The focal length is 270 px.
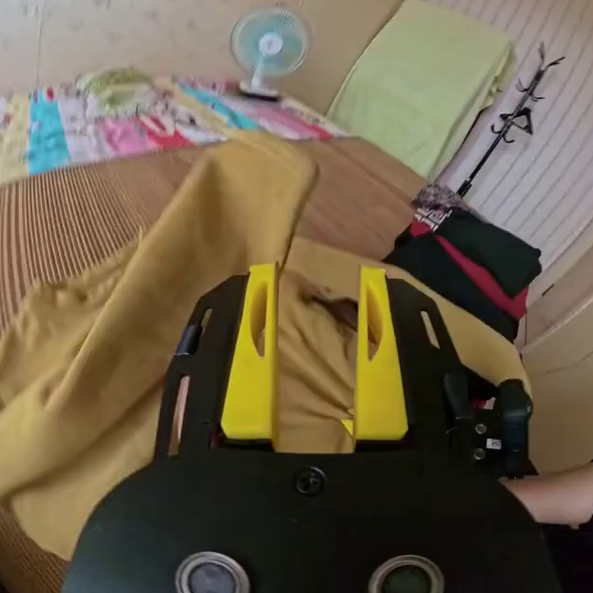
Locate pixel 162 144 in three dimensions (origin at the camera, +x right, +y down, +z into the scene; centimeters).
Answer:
(-34.8, -37.2, 56.3)

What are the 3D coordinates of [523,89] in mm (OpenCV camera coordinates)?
(1603, -1446, 1080)

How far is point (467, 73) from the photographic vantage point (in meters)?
1.113

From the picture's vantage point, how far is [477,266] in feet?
1.643

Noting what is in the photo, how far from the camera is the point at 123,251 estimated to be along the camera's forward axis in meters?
0.347

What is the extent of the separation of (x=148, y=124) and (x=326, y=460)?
886mm

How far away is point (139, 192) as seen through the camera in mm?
432

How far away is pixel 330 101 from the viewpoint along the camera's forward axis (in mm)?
1716

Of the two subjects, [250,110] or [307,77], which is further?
[307,77]

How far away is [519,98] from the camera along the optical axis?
3.735 feet

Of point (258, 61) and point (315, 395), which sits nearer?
point (315, 395)

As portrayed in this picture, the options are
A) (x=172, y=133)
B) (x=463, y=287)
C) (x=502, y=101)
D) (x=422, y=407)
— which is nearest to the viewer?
(x=422, y=407)

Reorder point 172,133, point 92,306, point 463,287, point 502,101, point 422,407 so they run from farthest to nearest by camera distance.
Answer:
point 502,101
point 172,133
point 463,287
point 92,306
point 422,407

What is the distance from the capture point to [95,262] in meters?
0.319

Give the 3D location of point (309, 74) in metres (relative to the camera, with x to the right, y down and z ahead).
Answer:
(0.057, -1.470, 1.404)

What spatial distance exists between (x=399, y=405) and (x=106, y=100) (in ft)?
3.483

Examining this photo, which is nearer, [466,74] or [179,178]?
[179,178]

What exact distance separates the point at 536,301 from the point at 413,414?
271.8 centimetres

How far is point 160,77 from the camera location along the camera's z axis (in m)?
0.862

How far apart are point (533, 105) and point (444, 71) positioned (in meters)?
0.764

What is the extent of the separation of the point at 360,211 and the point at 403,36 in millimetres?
1801

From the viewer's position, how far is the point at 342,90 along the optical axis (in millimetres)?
1675

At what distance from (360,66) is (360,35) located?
0.245 m
